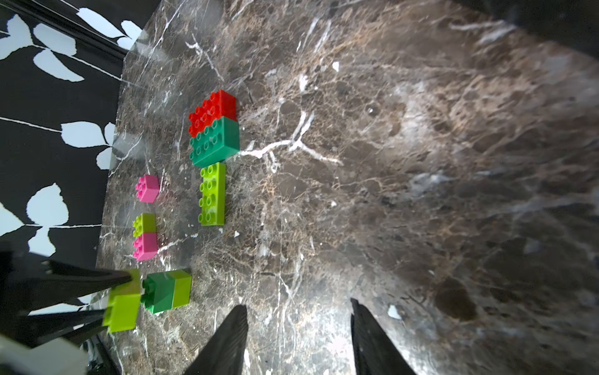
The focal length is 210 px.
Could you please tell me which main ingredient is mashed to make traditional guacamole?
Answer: Avocado
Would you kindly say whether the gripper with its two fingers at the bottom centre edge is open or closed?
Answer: That gripper is open.
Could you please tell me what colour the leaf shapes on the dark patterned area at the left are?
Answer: The leaf shapes are white.
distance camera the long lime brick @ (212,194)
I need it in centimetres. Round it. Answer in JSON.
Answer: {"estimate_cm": 23}
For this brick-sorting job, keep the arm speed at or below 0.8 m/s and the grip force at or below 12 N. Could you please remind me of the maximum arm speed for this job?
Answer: The maximum arm speed is 0.8 m/s.
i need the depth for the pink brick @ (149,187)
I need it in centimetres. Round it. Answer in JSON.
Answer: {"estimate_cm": 34}
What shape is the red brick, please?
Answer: Rectangular, with round studs
